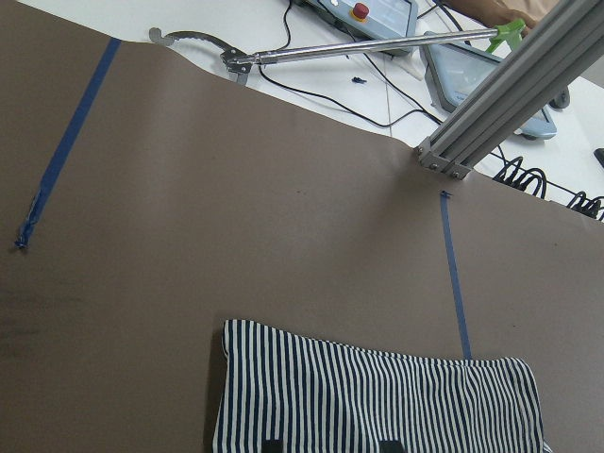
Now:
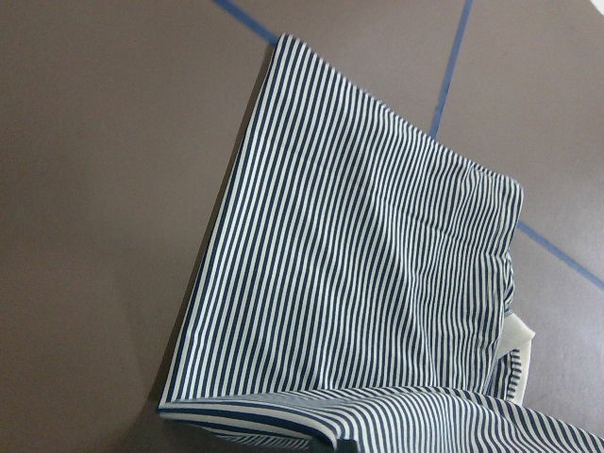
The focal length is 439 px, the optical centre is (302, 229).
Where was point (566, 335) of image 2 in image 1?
out of view
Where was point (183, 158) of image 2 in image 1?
out of view
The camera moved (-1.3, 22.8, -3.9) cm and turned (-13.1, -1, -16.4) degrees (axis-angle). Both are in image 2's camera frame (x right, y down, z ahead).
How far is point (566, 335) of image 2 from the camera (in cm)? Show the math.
In image 1: out of view, so can't triangulate
Estimated depth ~ 54.7 cm
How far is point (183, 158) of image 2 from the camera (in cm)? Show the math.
In image 1: out of view, so can't triangulate
Estimated depth ~ 32.1 cm
